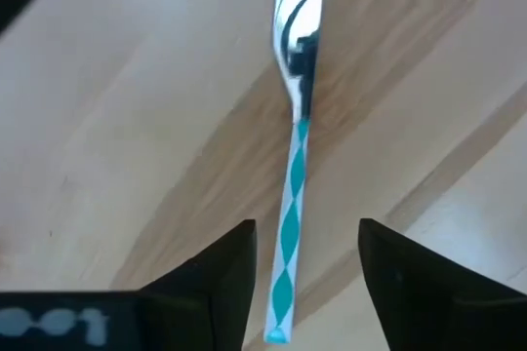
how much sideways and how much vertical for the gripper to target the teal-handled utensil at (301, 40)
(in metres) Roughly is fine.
Left 0.00 m, up 0.06 m

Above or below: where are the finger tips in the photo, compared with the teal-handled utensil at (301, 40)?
Below

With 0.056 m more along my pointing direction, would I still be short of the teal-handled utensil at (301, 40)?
No

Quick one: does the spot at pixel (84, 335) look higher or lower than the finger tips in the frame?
Lower

